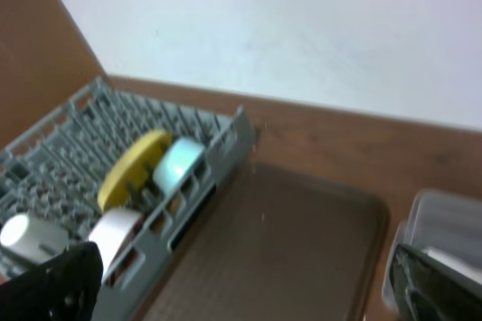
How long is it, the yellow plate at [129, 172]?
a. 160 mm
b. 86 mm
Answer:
a.
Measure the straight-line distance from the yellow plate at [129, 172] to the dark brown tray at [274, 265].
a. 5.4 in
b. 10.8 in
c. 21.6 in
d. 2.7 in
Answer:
b.
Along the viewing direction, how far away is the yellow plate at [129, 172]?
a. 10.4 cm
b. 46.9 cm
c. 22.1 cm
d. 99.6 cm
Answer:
b.
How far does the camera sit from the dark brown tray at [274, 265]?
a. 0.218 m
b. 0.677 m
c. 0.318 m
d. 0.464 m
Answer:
d.
